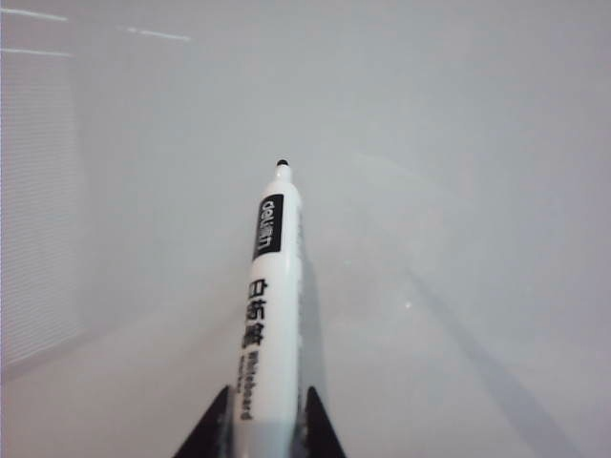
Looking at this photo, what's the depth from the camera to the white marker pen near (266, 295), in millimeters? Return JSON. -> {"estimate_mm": 111}
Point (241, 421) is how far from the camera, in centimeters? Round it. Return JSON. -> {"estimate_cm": 9}
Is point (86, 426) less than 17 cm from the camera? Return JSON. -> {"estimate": false}
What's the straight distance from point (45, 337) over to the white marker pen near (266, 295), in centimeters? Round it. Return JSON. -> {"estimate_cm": 32}
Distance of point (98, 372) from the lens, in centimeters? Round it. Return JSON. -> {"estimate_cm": 32}
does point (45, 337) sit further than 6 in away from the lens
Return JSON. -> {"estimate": true}
